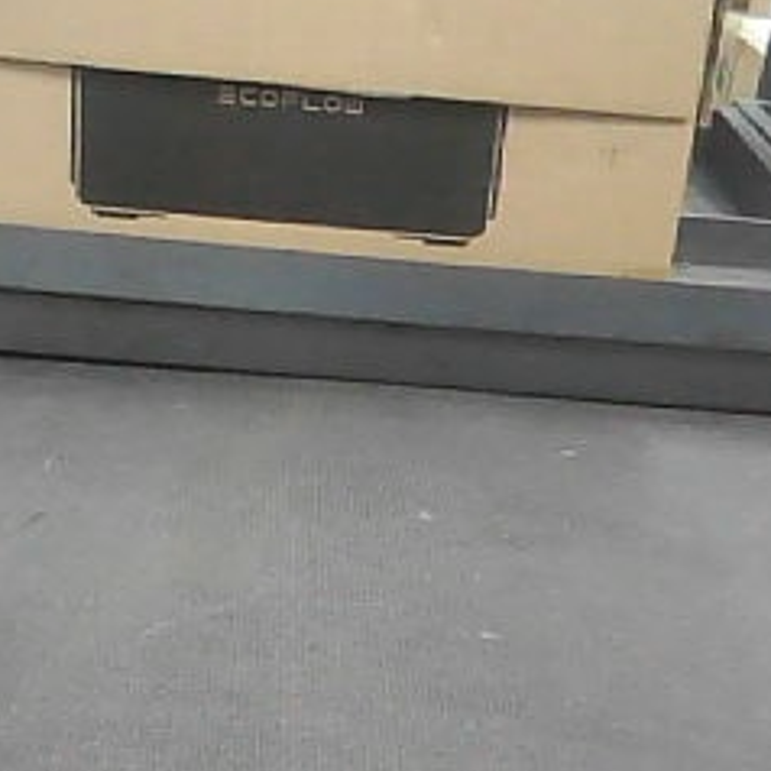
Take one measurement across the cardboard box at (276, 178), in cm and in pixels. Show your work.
True size: about 8.7 cm
Opposite edges: (270, 249), (284, 87)
Apparent size = sqrt((284 - 270)^2 + (249 - 87)^2) = 163 px
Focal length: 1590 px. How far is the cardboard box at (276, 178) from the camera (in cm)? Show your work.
Distance = focal length * true size / apparent size = 1590 * 8.7 / 163 = 84.9 cm
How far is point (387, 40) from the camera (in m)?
0.866
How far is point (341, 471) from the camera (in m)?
0.840
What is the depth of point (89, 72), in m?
0.874
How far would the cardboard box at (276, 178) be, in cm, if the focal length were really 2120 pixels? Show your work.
Distance = focal length * true size / apparent size = 2120 * 8.7 / 163 = 113.2 cm
